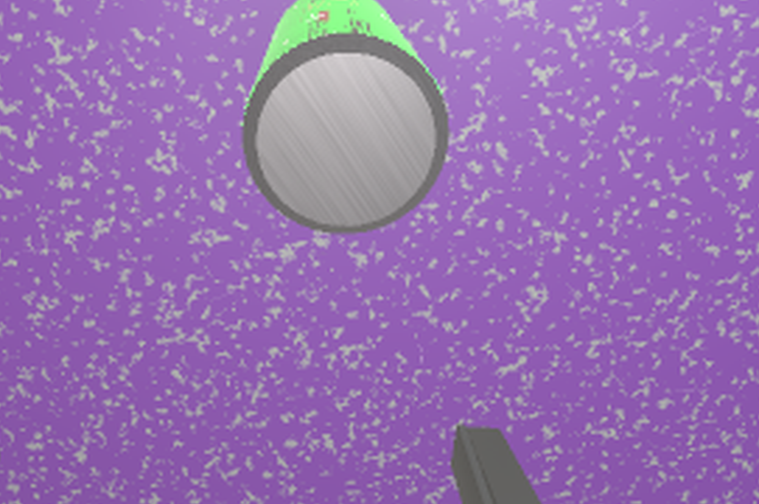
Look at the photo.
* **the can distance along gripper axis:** 8 cm
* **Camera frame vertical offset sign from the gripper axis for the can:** up
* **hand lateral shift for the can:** right by 2 cm
